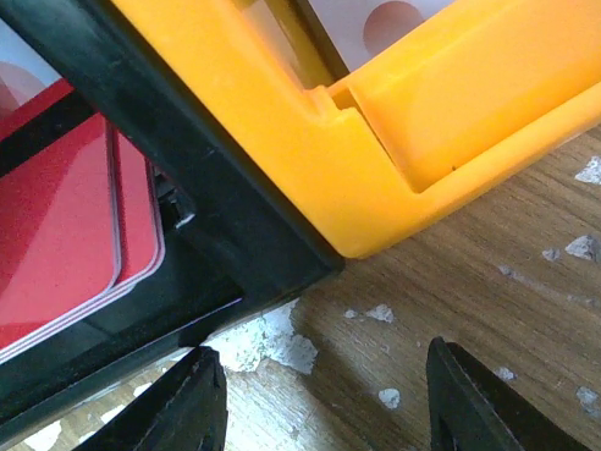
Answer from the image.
### Quick one: depth of the point at (x=519, y=287) in inches?
3.8

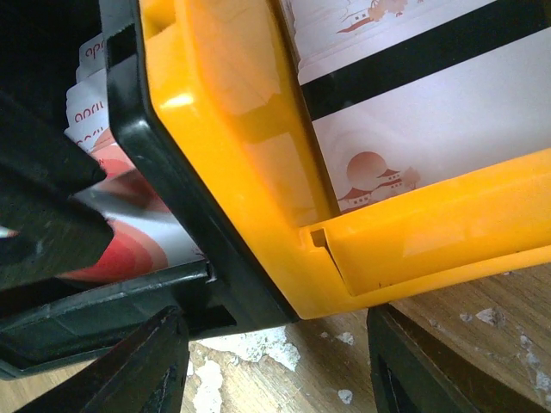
### Quick one: depth of the point at (x=9, y=104) in inches?
3.2

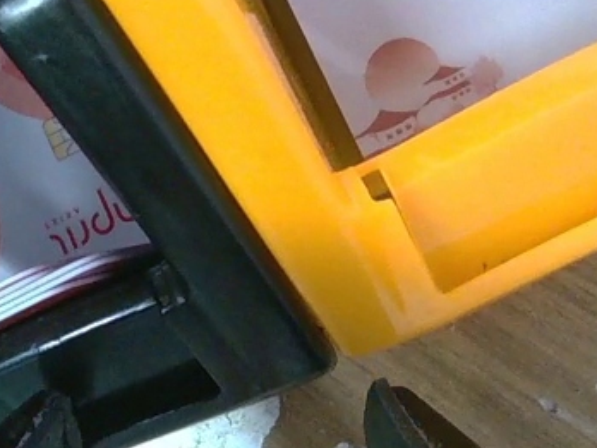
### Quick one: depth of the point at (x=546, y=325) in inches?
4.7

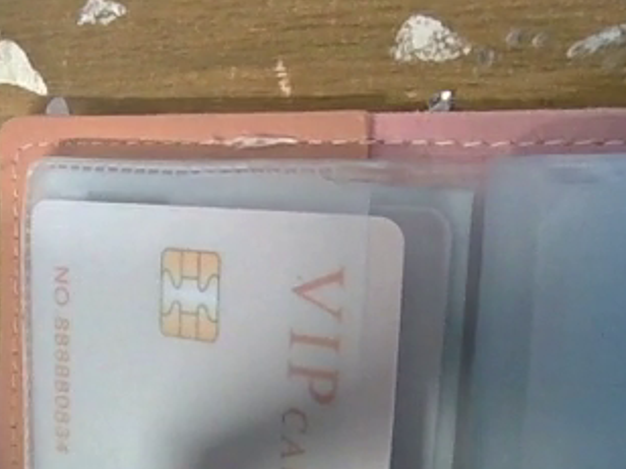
### Quick one: depth of the point at (x=261, y=299) in inches?
3.7

